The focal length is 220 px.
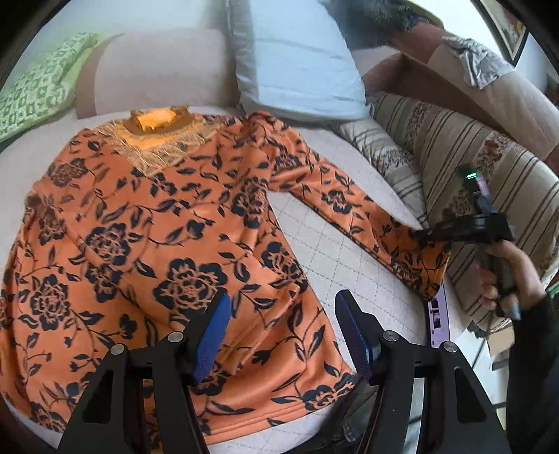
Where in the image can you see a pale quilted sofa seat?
[335,251]

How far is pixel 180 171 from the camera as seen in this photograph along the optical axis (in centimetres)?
27.1

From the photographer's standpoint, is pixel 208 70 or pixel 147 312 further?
pixel 208 70

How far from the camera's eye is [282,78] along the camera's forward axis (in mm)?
355

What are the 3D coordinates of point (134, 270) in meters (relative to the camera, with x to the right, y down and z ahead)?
(-0.146, 0.035, 0.180)

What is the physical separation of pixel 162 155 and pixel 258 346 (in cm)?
29.1

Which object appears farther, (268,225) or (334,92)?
(334,92)

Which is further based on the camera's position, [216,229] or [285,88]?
[285,88]

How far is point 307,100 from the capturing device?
1.260 ft

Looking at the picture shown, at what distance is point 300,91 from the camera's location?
37.4 cm

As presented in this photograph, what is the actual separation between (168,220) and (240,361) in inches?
6.50

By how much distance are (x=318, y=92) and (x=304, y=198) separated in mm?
265

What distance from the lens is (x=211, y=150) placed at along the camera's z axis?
1.012ft

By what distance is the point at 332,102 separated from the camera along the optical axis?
0.404 m

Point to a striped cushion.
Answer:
(465, 168)

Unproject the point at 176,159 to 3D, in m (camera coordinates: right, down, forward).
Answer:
(-0.153, -0.113, 0.281)

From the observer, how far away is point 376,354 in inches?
2.65

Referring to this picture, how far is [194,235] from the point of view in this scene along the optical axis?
0.219 meters

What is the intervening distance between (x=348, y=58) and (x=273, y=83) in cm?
25.2
